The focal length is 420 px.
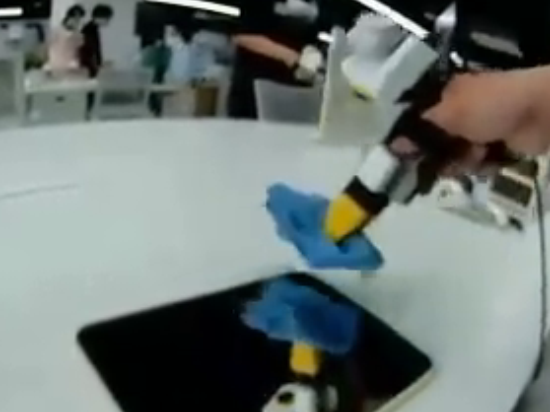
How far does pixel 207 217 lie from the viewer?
510 mm

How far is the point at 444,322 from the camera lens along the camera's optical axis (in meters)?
0.39

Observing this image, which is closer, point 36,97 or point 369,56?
point 369,56

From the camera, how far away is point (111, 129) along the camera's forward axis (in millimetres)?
1060

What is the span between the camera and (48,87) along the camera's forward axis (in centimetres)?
263.9

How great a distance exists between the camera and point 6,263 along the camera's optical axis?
32.3 centimetres

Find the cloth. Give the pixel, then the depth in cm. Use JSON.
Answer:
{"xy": [308, 221], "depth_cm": 36.4}

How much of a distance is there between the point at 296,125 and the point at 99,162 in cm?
114.6

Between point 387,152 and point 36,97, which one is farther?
point 36,97

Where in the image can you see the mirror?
[255,383]

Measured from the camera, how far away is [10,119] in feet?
5.25

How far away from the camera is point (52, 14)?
16.965 feet

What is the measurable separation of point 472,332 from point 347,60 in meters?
0.28

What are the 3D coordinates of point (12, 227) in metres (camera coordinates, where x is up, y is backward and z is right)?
(-0.013, -0.394, -0.283)

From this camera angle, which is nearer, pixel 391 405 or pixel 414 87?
pixel 391 405

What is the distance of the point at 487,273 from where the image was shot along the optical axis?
0.56 meters

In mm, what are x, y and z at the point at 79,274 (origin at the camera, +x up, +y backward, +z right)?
(-56, -327, -166)

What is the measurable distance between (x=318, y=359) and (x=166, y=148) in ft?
2.26

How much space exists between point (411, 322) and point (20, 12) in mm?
6414
